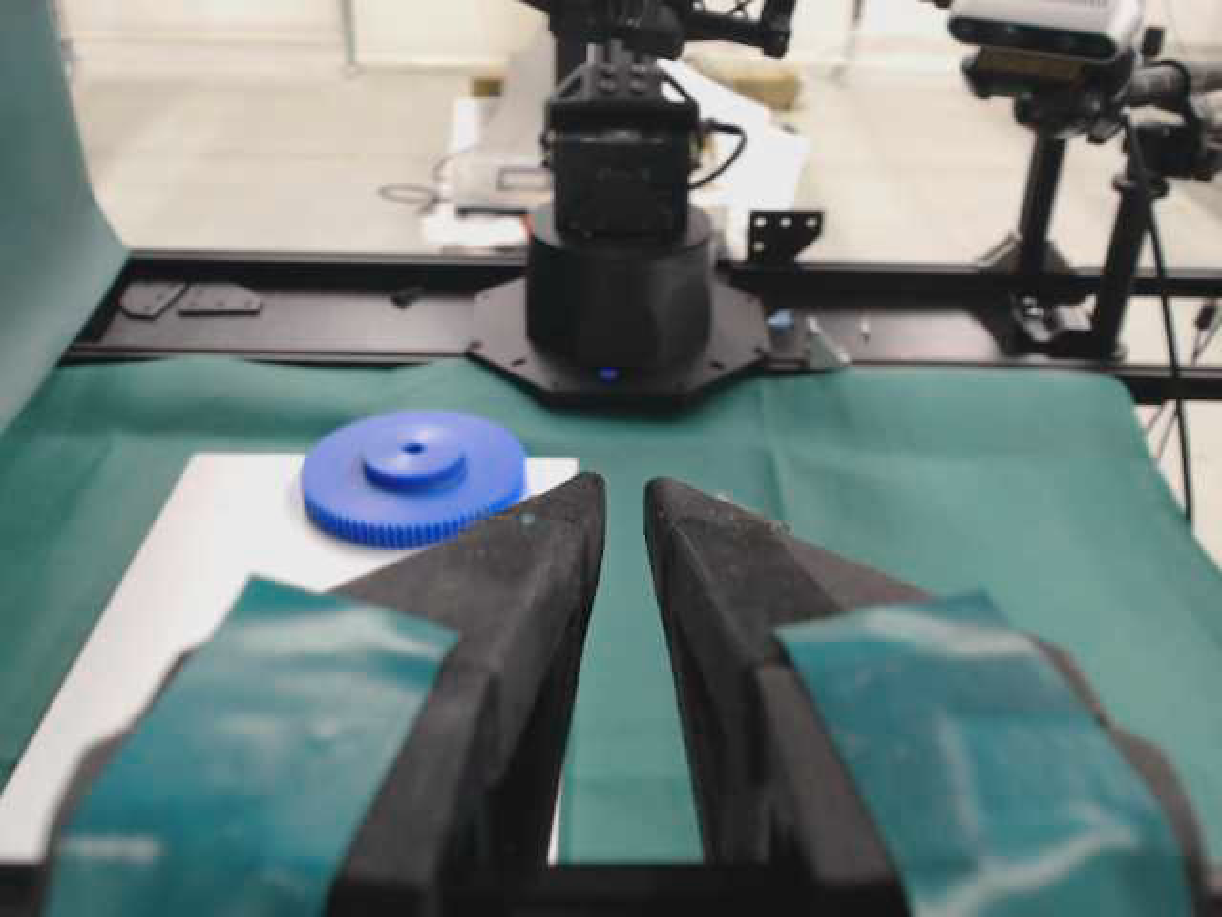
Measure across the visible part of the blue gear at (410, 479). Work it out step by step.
Physical size ≈ 11.5 cm
Edge pixels: (302, 479), (524, 479)
Apparent size = 524 - 302 = 222 px
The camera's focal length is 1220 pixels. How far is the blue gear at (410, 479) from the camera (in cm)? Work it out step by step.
Distance from the camera = focal length × physical size / apparent size = 1220 × 11.5 / 222 = 63.2 cm
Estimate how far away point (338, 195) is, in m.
2.94
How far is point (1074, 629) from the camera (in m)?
0.57
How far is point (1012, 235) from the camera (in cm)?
90.0
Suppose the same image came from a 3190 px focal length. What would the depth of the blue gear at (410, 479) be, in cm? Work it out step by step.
Distance from the camera = focal length × physical size / apparent size = 3190 × 11.5 / 222 = 165.2 cm
